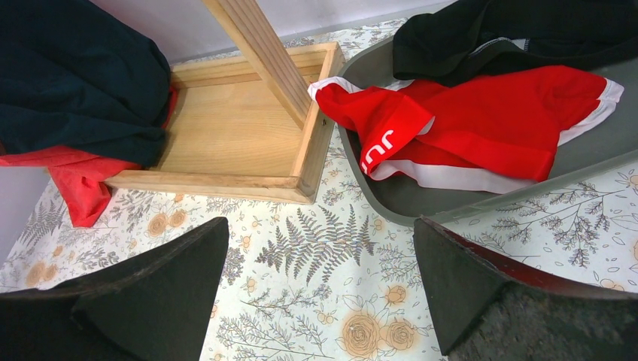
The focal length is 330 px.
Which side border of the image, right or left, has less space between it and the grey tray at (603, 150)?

right

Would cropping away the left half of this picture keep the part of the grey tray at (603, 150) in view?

yes

